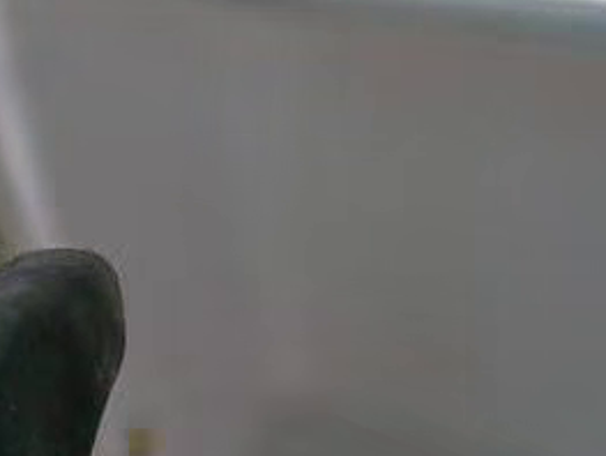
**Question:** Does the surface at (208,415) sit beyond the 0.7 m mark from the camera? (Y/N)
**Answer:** N

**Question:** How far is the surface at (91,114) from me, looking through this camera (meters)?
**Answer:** 0.210 m

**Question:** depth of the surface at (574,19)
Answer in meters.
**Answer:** 0.130 m

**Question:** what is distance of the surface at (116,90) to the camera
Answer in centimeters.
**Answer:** 21.1 cm

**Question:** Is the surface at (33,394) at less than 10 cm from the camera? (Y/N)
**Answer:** Y

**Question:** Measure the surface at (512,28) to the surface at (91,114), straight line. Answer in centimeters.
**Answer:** 10.8 cm

